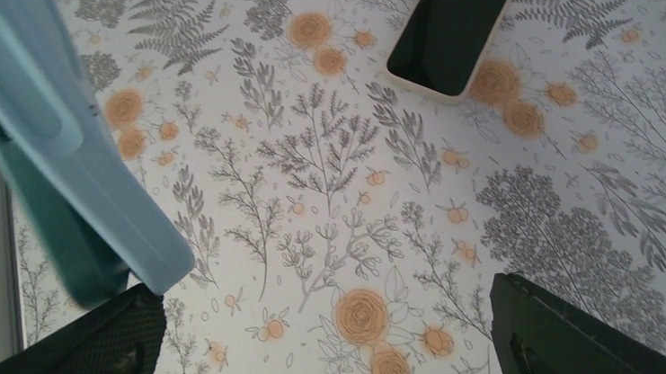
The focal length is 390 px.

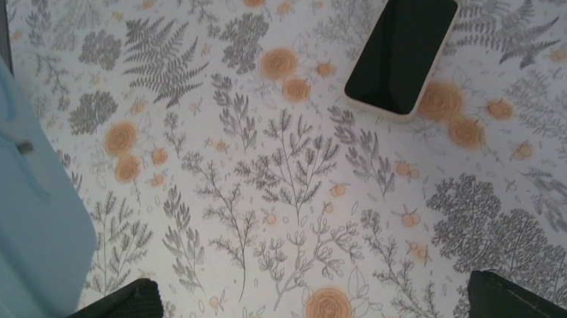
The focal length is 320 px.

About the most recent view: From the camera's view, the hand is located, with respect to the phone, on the left.
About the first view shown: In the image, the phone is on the right.
